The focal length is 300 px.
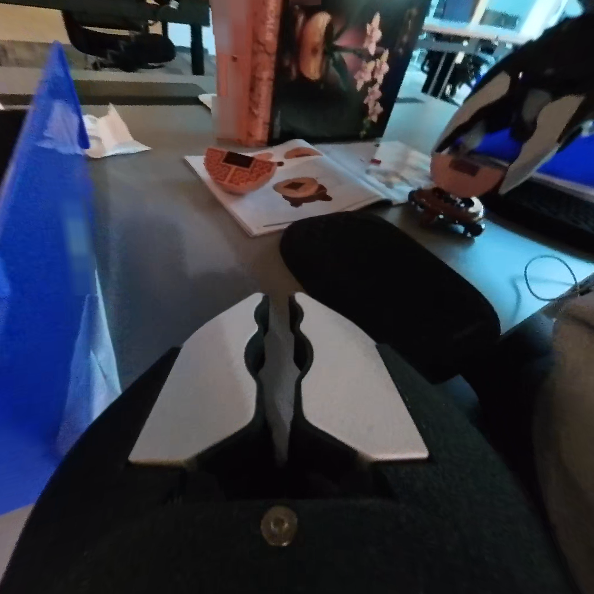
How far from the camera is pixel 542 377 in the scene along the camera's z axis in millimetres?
244

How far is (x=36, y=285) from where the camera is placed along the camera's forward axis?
8.7 cm

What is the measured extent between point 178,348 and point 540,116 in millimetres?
393

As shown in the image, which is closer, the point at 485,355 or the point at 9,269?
the point at 9,269

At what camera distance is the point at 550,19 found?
4.254 meters

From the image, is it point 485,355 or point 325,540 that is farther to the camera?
point 485,355

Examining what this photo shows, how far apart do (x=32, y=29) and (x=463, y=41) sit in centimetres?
409.0

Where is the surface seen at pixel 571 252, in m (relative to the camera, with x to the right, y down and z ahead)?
(0.316, -0.049, 0.373)

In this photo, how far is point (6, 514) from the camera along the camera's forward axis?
0.110 metres

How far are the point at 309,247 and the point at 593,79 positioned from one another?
294 mm

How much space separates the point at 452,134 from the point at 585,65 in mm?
106

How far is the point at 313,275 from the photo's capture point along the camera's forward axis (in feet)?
0.781

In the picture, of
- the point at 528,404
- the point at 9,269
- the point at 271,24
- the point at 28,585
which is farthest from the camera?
the point at 271,24

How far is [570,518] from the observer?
19.4 cm

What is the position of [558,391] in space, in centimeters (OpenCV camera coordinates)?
(16.1, 6.0, 19.2)

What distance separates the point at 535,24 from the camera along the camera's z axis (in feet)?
14.914

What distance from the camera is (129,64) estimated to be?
1.816 metres

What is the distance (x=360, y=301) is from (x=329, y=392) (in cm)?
14.9

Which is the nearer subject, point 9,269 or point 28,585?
point 28,585

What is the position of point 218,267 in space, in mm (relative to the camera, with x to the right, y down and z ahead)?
(-64, -23, 242)

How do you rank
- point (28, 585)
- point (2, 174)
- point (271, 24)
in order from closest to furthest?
point (28, 585), point (2, 174), point (271, 24)

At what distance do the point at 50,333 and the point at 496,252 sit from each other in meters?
0.390

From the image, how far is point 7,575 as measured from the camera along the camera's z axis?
42mm
